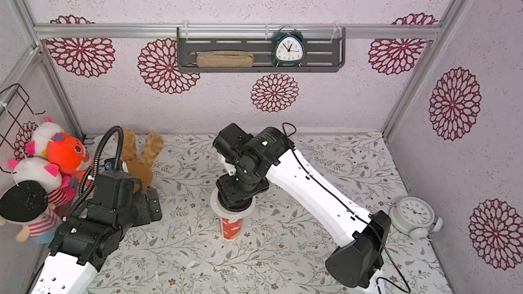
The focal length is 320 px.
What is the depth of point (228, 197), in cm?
71.0
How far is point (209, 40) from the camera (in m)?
0.959
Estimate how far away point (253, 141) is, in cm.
57.9
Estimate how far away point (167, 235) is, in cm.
97.4
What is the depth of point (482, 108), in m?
0.843
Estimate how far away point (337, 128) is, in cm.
127.8
